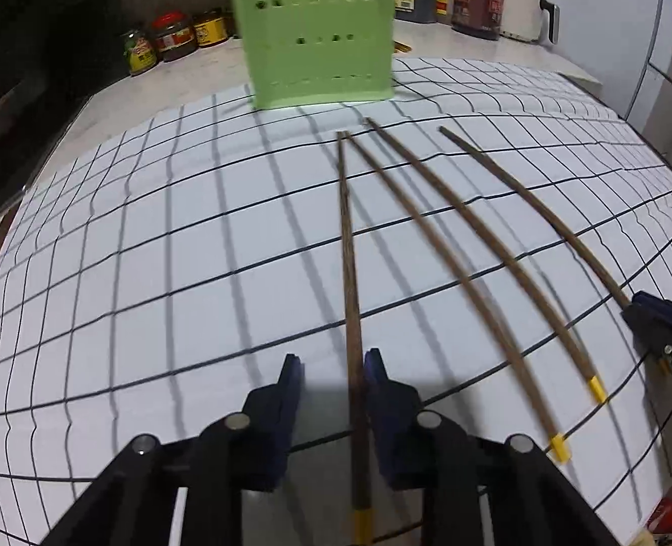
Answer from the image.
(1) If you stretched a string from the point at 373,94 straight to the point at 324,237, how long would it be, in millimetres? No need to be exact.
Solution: roughly 182 mm
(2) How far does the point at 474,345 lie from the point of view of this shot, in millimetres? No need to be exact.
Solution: roughly 129 mm
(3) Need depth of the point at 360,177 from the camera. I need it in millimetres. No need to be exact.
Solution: roughly 196 mm
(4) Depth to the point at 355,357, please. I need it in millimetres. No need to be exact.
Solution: roughly 130 mm
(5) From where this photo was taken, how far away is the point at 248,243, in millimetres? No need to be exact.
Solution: roughly 169 mm
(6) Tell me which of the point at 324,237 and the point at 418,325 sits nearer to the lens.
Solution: the point at 418,325
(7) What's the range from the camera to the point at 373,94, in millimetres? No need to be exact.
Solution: roughly 261 mm
